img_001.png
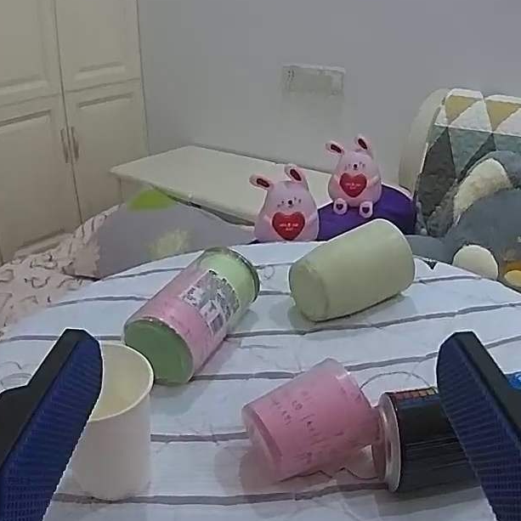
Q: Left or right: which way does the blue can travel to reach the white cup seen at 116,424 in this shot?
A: left
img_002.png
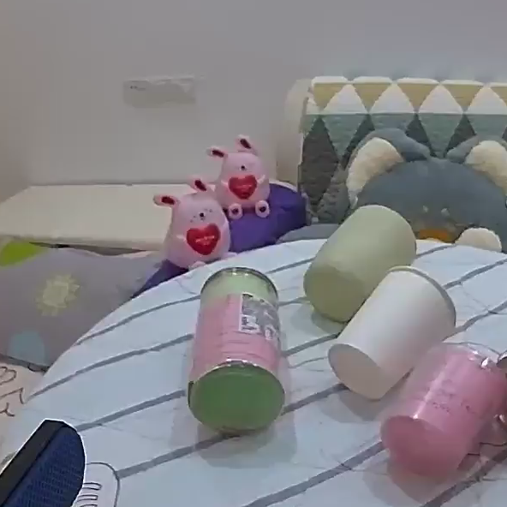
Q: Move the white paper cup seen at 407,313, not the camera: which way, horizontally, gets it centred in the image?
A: left
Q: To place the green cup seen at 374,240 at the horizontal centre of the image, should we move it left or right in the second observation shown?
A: left
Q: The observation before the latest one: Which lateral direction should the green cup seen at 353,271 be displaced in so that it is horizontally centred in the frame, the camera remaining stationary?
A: left
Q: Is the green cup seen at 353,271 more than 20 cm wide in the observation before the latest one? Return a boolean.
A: false
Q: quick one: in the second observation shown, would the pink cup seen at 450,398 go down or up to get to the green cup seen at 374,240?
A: up
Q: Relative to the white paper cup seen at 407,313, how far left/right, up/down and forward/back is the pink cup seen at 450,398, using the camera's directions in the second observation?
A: 1.1 cm to the right / 4.5 cm down / 8.0 cm back
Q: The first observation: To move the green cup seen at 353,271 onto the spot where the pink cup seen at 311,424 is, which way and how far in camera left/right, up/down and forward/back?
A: 5.2 cm to the left / 7.0 cm down / 17.7 cm back
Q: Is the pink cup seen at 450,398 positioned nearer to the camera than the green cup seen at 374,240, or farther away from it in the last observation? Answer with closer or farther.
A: closer
